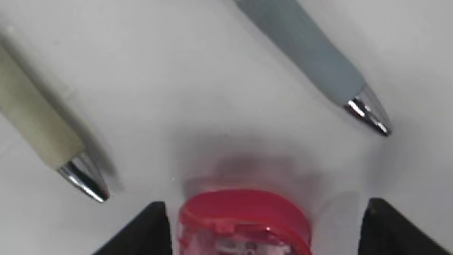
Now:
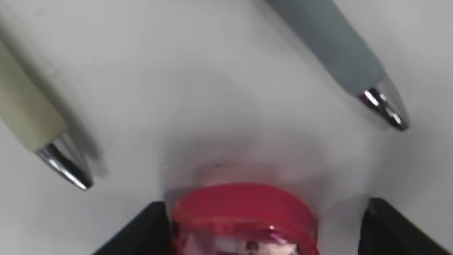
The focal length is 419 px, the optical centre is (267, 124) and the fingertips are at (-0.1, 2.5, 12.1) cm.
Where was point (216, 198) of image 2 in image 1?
[217, 202]
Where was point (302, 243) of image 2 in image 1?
[296, 243]
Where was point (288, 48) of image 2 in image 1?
[277, 65]
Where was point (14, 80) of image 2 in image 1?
[35, 105]
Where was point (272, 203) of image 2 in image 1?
[268, 207]
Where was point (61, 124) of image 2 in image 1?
[79, 144]
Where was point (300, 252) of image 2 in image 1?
[294, 251]
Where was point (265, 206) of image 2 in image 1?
[262, 210]
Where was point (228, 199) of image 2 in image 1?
[228, 203]
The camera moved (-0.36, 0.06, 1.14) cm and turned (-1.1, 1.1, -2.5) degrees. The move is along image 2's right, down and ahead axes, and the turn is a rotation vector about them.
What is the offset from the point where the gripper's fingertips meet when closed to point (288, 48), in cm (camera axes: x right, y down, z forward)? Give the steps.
In image 1: (277, 65)
Lens distortion: small
Without the rotation = (277, 65) rotated by (1.1, -1.1, 2.5) degrees = (272, 57)
Shift in x = 272 − 288 = -16 px
Pixels from centre = 272 − 267 = 5 px
Depth = (focal length × move right − pixels from centre × move ahead) / shift = (419 × (-0.36) − 5 × 1.14) / (-16) = (-150.84 − 5.7) / (-16) = -156.54 / (-16) = 9.8 cm
Right of the camera = (x − centre x) × depth / focal length = (288 − 267) × 9.8 / 419 = 0.5 cm
Down from the camera = (y − centre y) × depth / focal length = (48 − 124) × 9.8 / 419 = -1.8 cm
Offset = (right, down, depth) − fingertips = (0.5, -1.8, 9.8) − (-0.1, 2.5, 12.1) = (0.6, -4.3, -2.3) cm
Between the fingers? no
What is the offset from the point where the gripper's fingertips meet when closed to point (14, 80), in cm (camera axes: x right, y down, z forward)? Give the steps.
In image 1: (35, 105)
Lens distortion: small, but the shift is too small to rely on once the turn is undone
Depth ≈ 10.3 cm
Right of the camera = (x − centre x) × depth / focal length = (14 − 267) × 10.3 / 419 = -6.2 cm
Down from the camera = (y − centre y) × depth / focal length = (80 − 124) × 10.3 / 419 = -1.1 cm
Offset = (right, down, depth) − fingertips = (-6.2, -1.1, 10.3) − (-0.1, 2.5, 12.1) = (-6.1, -3.6, -1.8) cm
Between the fingers? no
